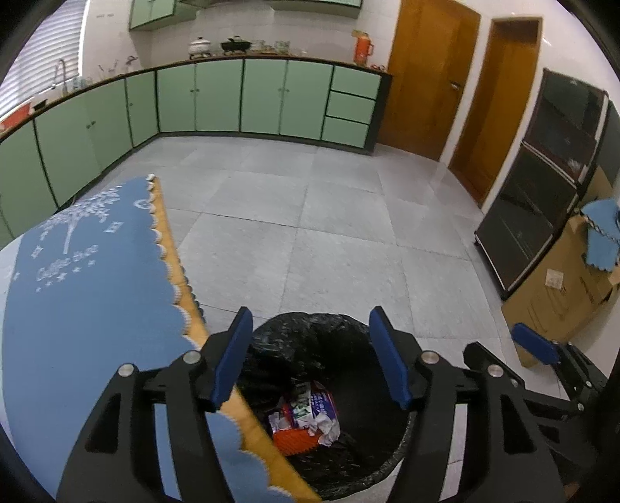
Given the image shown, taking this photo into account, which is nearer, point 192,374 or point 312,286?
point 192,374

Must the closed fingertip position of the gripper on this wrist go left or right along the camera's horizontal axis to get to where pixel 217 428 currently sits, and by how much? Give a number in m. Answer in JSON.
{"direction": "left", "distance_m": 0.067}

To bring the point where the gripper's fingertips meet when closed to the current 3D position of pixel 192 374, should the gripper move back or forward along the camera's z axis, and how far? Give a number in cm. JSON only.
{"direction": "back", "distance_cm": 6.5}

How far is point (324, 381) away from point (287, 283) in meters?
0.416

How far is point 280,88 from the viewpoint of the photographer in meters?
1.588

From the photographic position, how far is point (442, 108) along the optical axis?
6.366 ft

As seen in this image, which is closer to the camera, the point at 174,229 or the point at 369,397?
the point at 369,397

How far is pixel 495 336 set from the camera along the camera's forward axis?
2.598 ft

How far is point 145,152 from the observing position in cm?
159.1

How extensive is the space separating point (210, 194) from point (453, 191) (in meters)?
1.925

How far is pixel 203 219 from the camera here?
41.34 inches

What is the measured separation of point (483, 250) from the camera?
4.020ft

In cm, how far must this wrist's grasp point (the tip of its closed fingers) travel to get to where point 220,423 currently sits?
11.1

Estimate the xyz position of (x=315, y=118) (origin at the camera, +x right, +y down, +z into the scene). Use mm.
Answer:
(30, -1131, 1767)

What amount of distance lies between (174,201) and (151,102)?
1469 millimetres

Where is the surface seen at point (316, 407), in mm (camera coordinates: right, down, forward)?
(11, 348, 458)

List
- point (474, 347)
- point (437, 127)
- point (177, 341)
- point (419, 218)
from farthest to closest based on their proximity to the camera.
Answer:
point (437, 127) > point (419, 218) > point (177, 341) > point (474, 347)

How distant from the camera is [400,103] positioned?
2003 millimetres

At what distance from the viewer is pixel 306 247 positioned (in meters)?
1.015

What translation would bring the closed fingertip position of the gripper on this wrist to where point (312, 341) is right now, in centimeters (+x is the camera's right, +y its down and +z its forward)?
(0.2, 13.1, 29.8)

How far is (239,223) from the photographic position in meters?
1.062

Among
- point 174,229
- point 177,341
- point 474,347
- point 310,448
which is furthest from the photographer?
point 174,229

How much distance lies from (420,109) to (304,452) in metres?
2.817

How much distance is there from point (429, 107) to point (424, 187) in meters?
1.138

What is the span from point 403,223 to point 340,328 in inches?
39.87

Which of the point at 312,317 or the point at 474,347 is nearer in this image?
the point at 474,347

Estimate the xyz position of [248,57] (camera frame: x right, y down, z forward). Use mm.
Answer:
(-509, -1593, 1390)
